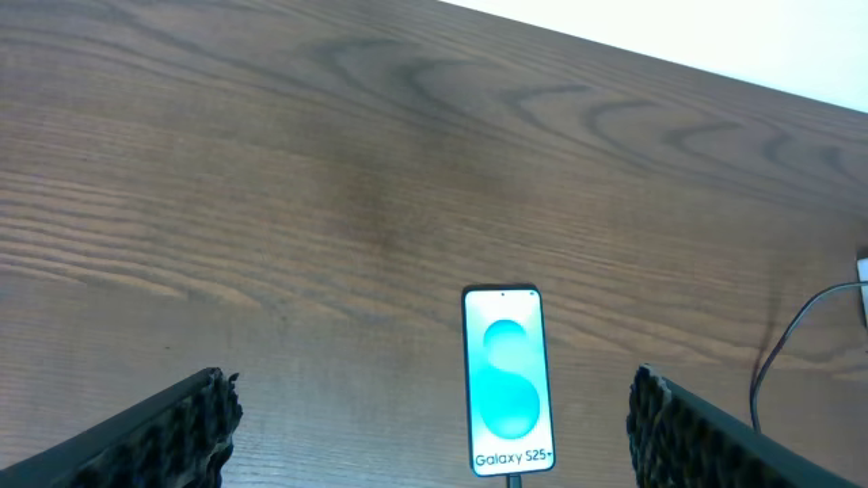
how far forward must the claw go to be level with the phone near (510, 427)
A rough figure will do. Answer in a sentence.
Along the tool axis, the phone near (510, 427) sits beyond the tool tip by 20cm.
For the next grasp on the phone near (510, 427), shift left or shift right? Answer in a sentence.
Compared with the jaws, the phone near (510, 427) is off to the right.
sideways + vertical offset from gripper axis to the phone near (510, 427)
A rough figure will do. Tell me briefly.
It's 6cm right and 24cm down.
